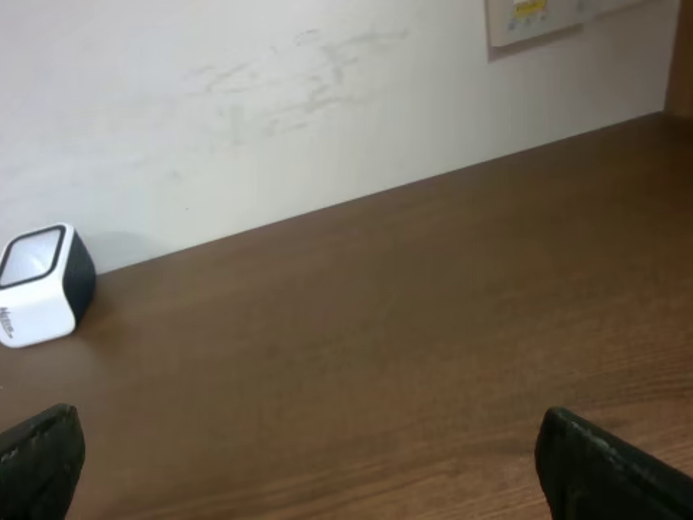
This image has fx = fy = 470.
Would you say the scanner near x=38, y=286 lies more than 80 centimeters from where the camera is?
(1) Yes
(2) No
2
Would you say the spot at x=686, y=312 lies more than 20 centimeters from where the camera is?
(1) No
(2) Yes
2
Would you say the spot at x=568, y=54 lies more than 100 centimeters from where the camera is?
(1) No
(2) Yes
1
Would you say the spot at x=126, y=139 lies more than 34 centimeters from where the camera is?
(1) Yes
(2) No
1
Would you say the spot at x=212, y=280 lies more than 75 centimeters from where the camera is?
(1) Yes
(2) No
2
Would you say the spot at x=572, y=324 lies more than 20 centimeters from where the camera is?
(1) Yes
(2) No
1
